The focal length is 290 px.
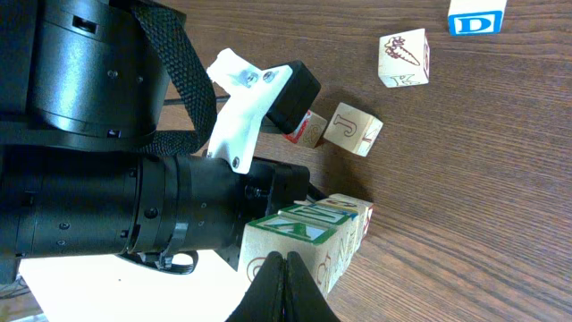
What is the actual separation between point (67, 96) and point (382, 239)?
0.215 m

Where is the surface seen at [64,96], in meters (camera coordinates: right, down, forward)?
(-0.073, -0.021, 0.095)

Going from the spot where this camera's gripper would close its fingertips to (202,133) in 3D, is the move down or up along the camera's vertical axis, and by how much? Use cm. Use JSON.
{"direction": "up", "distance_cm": 4.6}

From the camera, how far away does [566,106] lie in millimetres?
175

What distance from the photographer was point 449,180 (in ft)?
0.673

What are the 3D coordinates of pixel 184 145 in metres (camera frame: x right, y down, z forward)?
(-0.049, -0.007, 0.145)

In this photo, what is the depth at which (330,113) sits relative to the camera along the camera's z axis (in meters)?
0.261

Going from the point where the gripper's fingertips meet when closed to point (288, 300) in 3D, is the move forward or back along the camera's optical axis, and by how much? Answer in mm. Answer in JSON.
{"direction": "back", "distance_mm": 23}

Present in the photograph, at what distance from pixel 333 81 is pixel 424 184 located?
4.60 inches

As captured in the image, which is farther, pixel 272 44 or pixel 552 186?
pixel 272 44

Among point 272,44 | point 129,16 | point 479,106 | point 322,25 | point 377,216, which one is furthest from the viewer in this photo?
point 272,44

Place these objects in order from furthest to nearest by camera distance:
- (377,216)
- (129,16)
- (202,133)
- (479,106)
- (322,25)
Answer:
(322,25)
(377,216)
(479,106)
(202,133)
(129,16)

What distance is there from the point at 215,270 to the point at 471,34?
0.317m

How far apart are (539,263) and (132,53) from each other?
243mm

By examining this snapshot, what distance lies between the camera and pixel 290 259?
8.5 centimetres

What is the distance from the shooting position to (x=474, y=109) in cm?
20.1

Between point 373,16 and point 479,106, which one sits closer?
point 479,106

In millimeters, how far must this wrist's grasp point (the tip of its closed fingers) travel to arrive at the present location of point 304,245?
12

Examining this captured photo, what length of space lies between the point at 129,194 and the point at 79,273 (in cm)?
47.7

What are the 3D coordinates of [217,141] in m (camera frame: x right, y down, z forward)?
(-0.043, -0.012, 0.190)

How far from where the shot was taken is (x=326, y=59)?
0.268 metres

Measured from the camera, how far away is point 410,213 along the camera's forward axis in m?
0.217

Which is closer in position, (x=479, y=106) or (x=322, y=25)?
(x=479, y=106)

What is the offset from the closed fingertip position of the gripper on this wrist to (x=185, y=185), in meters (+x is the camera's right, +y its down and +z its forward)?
(-0.050, -0.022, 0.054)

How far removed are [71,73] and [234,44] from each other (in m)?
0.265

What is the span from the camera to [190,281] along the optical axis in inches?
13.26

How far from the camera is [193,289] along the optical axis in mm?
334
